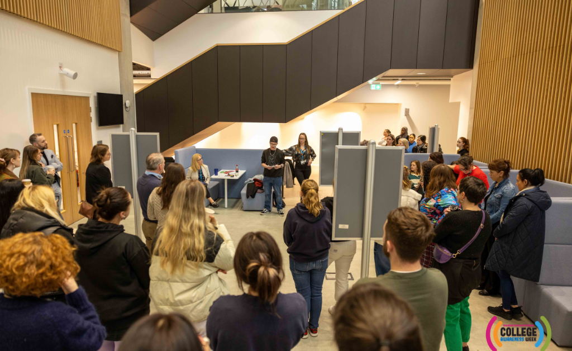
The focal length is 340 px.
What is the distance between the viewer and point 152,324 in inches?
33.3

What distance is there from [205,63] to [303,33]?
2.69 metres

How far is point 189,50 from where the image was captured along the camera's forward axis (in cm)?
1149

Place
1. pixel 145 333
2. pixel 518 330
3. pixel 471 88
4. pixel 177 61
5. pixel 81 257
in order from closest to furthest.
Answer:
pixel 145 333
pixel 81 257
pixel 518 330
pixel 471 88
pixel 177 61

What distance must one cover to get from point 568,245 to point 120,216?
3.99 m

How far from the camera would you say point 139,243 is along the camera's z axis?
6.48 ft

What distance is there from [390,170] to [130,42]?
787 cm

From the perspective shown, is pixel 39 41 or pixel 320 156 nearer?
pixel 320 156

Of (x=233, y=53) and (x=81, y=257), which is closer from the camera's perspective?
(x=81, y=257)

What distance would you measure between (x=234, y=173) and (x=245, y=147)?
5465 mm

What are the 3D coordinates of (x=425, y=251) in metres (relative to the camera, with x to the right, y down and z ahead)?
(1.23, 0.67, 2.99)

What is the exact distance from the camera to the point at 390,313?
2.80 ft

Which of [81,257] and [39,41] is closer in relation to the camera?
[81,257]

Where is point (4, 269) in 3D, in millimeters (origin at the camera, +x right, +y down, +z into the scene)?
(-1002, 333, 1207)

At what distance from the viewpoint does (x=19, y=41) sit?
16.8ft

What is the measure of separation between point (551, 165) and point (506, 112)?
1754 mm

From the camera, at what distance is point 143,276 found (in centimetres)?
197

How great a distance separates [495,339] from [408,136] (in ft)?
22.9

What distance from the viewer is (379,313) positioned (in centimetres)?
85

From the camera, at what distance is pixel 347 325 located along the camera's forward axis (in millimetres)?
870

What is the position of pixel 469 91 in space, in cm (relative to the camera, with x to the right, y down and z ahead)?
(451, -205, 834)

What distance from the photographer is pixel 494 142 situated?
6.96 meters

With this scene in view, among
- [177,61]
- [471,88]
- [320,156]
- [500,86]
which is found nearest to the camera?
[320,156]
